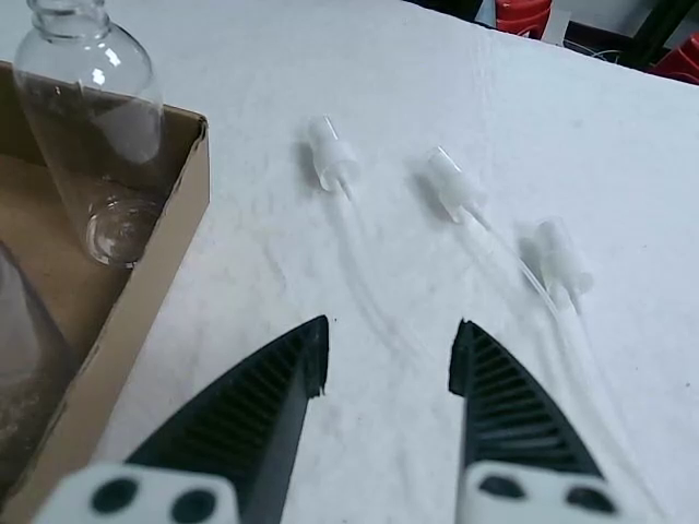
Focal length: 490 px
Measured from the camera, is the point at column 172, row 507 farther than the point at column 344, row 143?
No.

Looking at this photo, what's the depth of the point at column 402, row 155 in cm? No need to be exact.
I'd estimate 30 cm.

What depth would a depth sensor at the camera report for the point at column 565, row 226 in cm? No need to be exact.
Estimated at 27 cm.

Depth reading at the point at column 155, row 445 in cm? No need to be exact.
The camera is 9 cm from the point at column 155, row 445.

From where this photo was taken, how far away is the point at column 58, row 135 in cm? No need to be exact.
About 15 cm from the camera.

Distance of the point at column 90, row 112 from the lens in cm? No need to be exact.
It's about 15 cm away.

